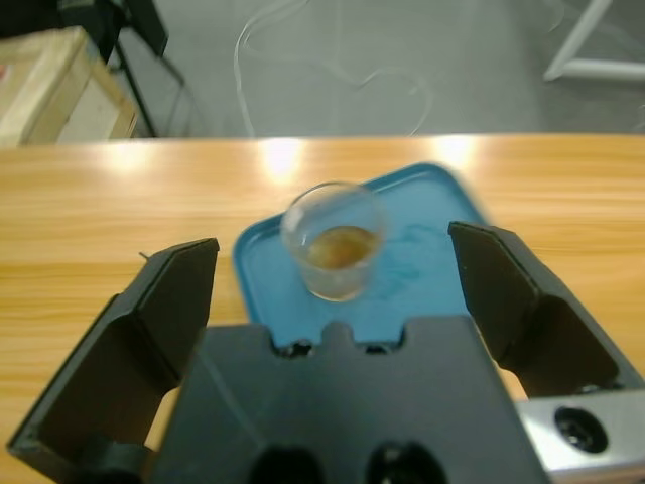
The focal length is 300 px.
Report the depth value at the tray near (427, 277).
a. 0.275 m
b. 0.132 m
a

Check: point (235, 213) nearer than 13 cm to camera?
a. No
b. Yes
a

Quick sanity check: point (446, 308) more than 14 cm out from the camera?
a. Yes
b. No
a

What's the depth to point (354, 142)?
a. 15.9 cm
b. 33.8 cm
b

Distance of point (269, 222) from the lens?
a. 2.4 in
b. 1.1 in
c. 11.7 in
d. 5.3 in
c

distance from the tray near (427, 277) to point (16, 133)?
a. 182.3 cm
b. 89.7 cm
b

